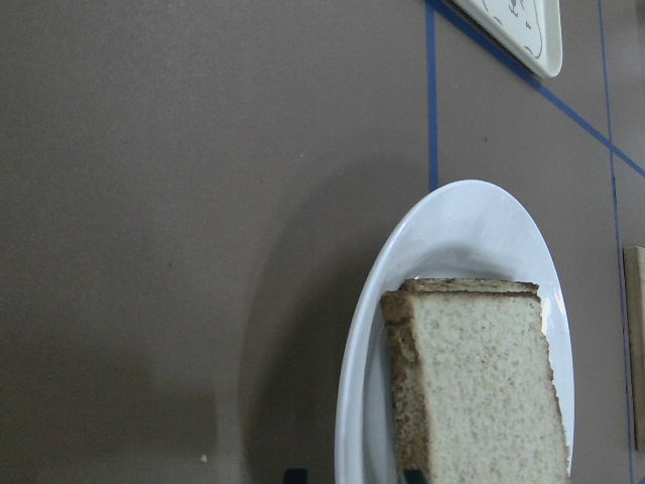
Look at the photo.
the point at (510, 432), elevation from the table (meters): 0.06
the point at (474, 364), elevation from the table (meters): 0.05
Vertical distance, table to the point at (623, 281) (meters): 0.00
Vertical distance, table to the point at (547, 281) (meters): 0.04
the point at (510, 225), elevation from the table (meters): 0.03
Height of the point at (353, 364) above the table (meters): 0.04
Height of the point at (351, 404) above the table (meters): 0.04
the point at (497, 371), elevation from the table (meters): 0.05
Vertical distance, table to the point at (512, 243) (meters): 0.03
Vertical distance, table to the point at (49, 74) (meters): 0.00
